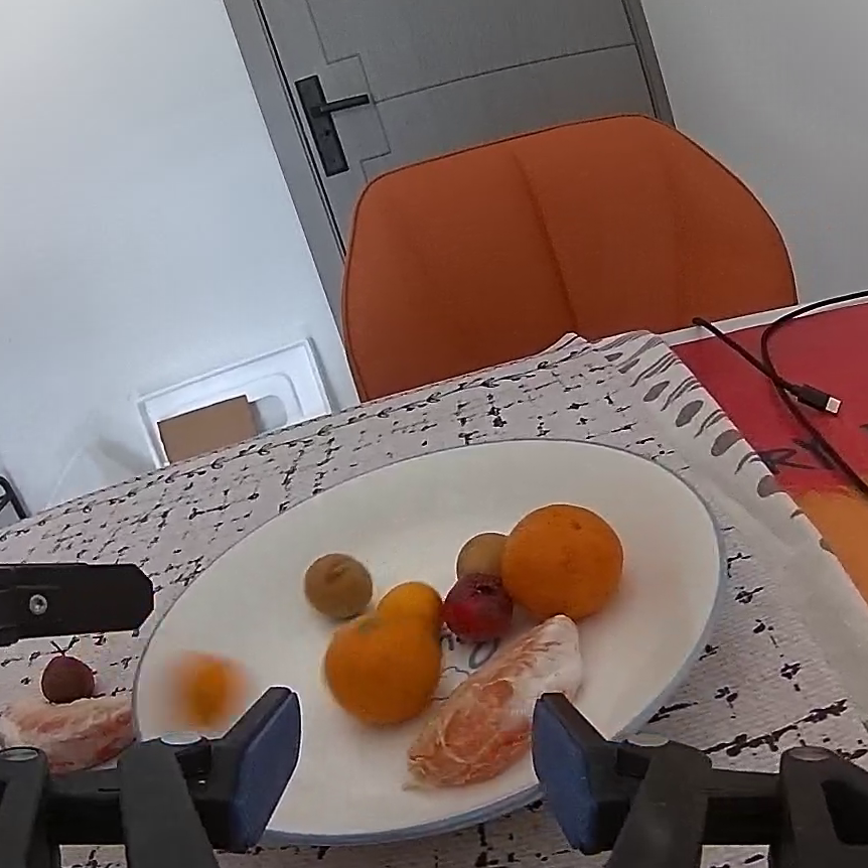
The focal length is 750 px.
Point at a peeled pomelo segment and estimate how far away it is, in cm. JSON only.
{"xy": [496, 703], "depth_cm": 21.2}
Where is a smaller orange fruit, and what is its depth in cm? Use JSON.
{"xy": [409, 604], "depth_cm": 26.7}
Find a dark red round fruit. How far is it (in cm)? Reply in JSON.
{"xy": [65, 678], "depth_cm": 31.4}
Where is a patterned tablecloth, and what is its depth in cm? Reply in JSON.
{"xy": [491, 405], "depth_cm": 45.7}
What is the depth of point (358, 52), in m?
1.423
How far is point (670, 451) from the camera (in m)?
0.355
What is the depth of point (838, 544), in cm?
26.6
